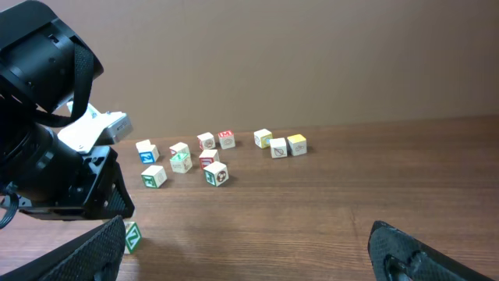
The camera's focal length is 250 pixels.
Should the robot shift its gripper right or left to make more space between the gripper and the green-lettered cube at pixel (134, 236)?
right
The green-lettered cube at pixel (134, 236) stays where it is. Does the pale wooden cube at pixel (215, 170) need to be moved left or right to reach it?
left
Hey, can you tell whether the red-faced cube at pixel (208, 156) is left or right of the gripper in this picture?
left
On the screen, to get to the green-lettered cube at pixel (134, 236), which vertical direction does the pale wooden cube at pixel (215, 170) need to take?
down
To get to the green-lettered cube at pixel (134, 236), does the red-faced cube at pixel (208, 156) need to travel up or down in the frame?
down
